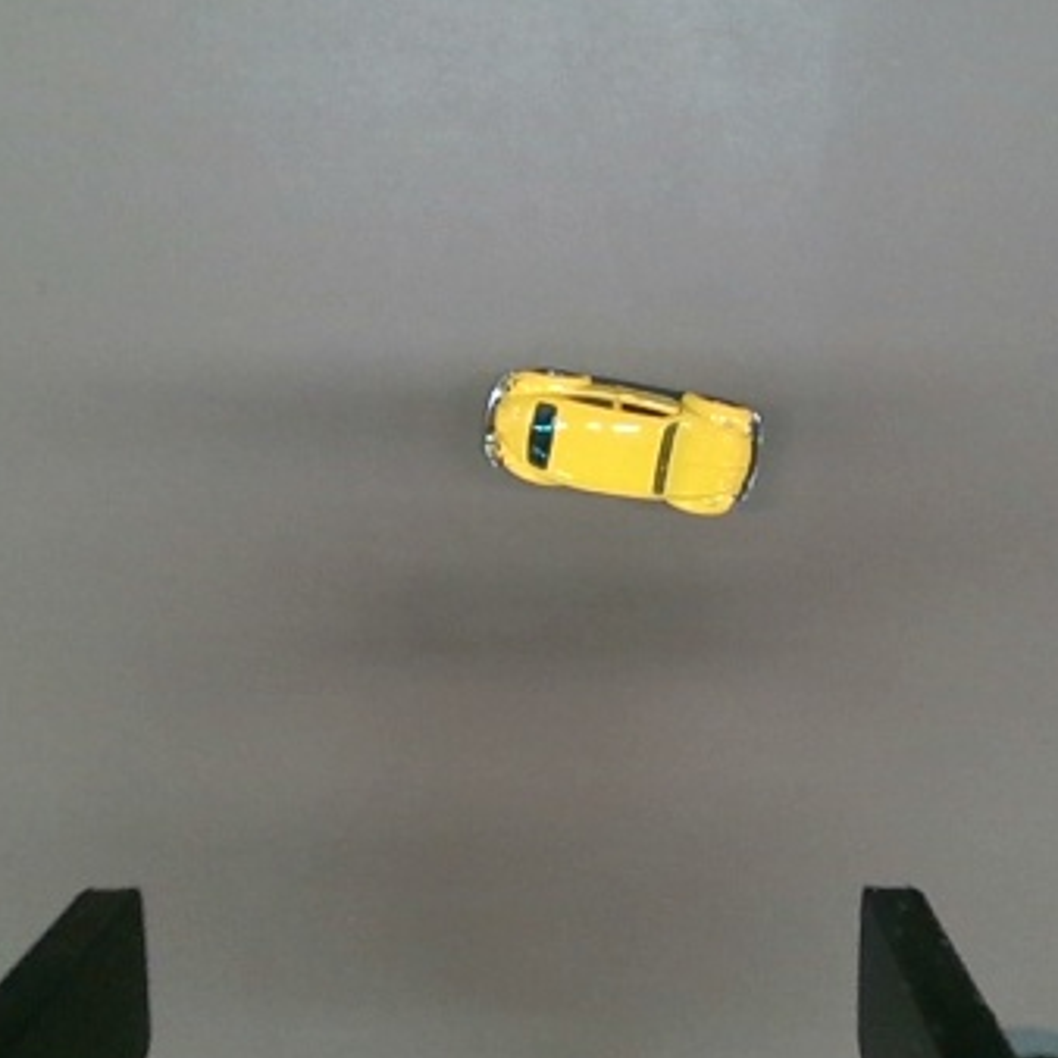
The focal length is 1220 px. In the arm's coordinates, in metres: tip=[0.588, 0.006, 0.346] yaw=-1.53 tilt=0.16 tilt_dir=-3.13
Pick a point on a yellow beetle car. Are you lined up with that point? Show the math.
Yellow beetle car: pixel (590, 433)
Spot straight below the gripper: (560, 406)
Offset right in the image ≈ 0.012 m
Offset up in the image ≈ -0.010 m
Image right, in the arm's axes = (cos(yaw), sin(yaw)) = (cos(-1.53), sin(-1.53)) = (0.041, -0.999)
Image up, in the arm's axes = (-sin(yaw), cos(yaw)) = (0.999, 0.041)
Move = offset right * image right + offset up * image up = 0.012 * (0.041, -0.999) + (-0.010) * (0.999, 0.041) = (-0.009, -0.012) m
Target = tip + move = (0.588, 0.006) + (-0.009, -0.012) = (0.579, -0.006) m
Distance to move = sqrt((-0.009)^2 + (-0.012)^2) = 0.015 m
Lined up (within 0.02 m)? 0.015 < 0.02, so yes
